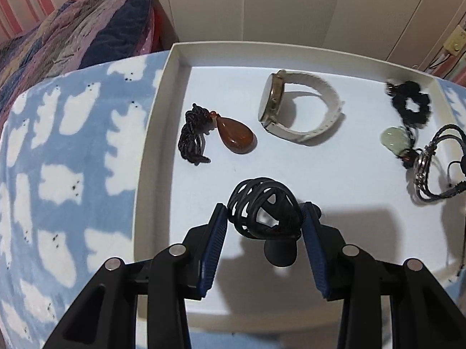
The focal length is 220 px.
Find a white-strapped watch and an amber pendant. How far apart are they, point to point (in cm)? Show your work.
White-strapped watch: at (274, 90), depth ≈ 16.3 cm
Amber pendant: at (236, 135), depth ≈ 17.8 cm
Gap across the image ≈ 4.5 cm
Depth gap = 17.8 − 16.3 = 1.5 cm
Distance = √(gap across the image² + depth gap²) = √(4.5² + 1.5²) = 4.7 cm
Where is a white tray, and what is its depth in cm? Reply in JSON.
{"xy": [348, 172], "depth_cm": 18.7}
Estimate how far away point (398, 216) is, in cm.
17.6
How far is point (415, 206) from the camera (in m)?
0.18
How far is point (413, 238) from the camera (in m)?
0.17
